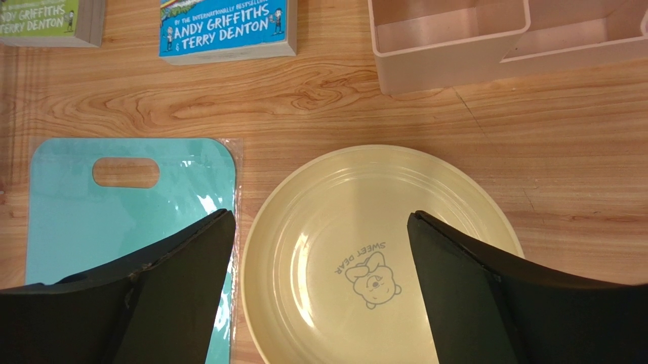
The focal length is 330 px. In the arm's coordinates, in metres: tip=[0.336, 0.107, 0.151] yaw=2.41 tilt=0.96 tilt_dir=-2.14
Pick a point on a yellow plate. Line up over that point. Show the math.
Yellow plate: pixel (342, 189)
Where the gripper would land: (353, 210)
Gap right in the image ≈ -0.008 m
Gap up in the image ≈ 0.017 m
Image right, in the arm's axes = (cos(yaw), sin(yaw)) = (cos(2.41), sin(2.41)) = (-0.744, 0.668)
Image up, in the arm's axes = (-sin(yaw), cos(yaw)) = (-0.668, -0.744)
Move = gap right × image right + gap up × image up = -0.008 × (-0.744, 0.668) + 0.017 × (-0.668, -0.744) = (-0.005, -0.018) m
Goal = tip + move = (0.336, 0.107) + (-0.005, -0.018) = (0.331, 0.089) m
Length of the move = √((-0.005)² + (-0.018)²) = 0.019 m
Lined up before the move (within 0.02 m)? 0.019 < 0.02, so yes
